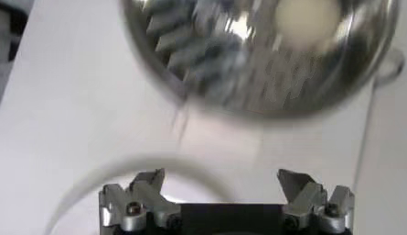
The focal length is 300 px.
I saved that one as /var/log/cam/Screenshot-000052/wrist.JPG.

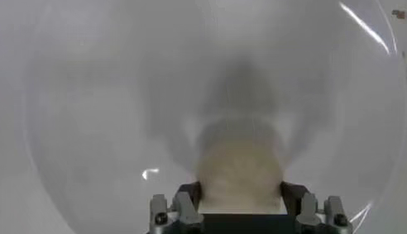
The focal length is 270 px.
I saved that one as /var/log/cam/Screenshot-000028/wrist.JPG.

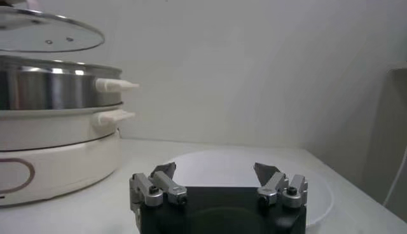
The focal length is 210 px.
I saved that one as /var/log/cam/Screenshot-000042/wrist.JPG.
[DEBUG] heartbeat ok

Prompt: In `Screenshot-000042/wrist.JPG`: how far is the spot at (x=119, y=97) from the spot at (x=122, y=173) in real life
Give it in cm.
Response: About 16.4 cm.

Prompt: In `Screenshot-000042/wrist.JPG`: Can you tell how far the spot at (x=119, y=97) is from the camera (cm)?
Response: Roughly 43.3 cm from the viewpoint.

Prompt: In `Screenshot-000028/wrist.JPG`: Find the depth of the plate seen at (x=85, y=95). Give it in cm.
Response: The camera is 23.4 cm from the plate seen at (x=85, y=95).

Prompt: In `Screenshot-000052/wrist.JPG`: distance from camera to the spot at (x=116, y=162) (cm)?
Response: 46.6 cm.

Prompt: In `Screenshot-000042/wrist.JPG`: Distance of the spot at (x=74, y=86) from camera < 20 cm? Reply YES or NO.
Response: NO

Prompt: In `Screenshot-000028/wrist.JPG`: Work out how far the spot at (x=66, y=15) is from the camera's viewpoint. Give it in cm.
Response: I'd say 23.0 cm.

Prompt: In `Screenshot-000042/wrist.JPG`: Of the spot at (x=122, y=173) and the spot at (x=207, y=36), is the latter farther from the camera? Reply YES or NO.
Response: YES

